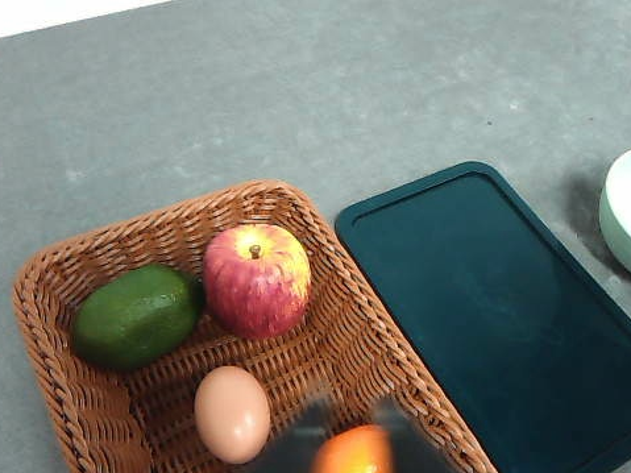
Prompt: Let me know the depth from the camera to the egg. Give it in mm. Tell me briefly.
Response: I'd say 351 millimeters.

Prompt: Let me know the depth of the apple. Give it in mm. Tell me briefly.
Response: I'd say 368 millimeters.

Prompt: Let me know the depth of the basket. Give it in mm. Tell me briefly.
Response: I'd say 354 millimeters.

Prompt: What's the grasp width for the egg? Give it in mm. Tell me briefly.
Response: Something like 43 millimeters.

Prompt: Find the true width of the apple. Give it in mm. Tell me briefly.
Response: roughly 66 millimeters

